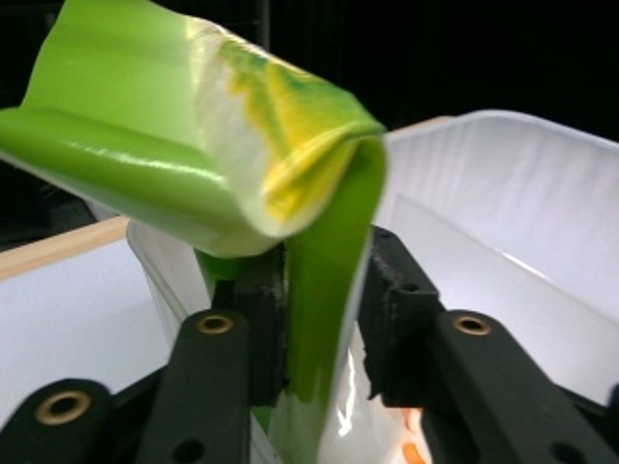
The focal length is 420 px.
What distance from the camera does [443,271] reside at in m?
0.220

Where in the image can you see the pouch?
(202, 145)

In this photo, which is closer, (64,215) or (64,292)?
(64,292)

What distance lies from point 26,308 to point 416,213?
224 millimetres

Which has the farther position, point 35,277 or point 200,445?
point 35,277

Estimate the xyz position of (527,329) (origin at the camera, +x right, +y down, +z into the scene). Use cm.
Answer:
(9.6, 4.3, 19.2)

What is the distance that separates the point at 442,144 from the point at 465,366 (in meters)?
0.204

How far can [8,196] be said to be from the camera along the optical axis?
117.7 cm

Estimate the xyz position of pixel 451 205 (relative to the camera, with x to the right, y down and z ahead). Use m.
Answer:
(0.093, -0.017, 0.283)

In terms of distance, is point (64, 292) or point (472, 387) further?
point (64, 292)

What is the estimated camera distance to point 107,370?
0.199 meters

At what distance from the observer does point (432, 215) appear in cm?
21.6

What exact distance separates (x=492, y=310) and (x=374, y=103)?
55.83 inches

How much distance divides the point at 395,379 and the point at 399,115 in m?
1.570

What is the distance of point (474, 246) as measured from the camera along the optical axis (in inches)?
7.89

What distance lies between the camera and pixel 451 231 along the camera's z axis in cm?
20.9

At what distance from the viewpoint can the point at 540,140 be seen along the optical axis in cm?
25.1

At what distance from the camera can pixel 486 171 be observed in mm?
272
